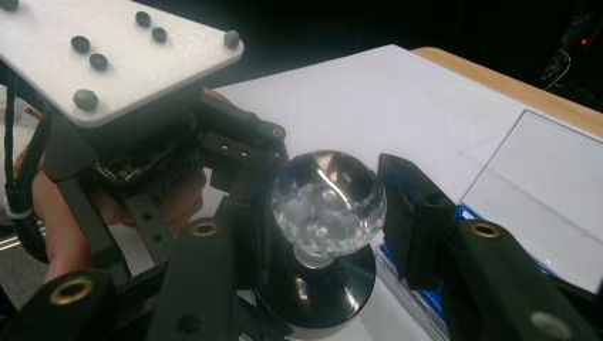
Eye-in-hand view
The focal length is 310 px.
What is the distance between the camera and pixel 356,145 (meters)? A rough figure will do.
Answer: 0.33 meters.
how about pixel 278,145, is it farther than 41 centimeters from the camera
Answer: No.
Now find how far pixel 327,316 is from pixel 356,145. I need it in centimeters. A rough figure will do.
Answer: 25 centimeters.
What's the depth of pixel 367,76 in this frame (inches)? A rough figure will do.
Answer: 18 inches.
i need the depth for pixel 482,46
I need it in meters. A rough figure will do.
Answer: 1.27 meters.
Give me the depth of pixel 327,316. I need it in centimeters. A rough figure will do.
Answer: 10 centimeters.
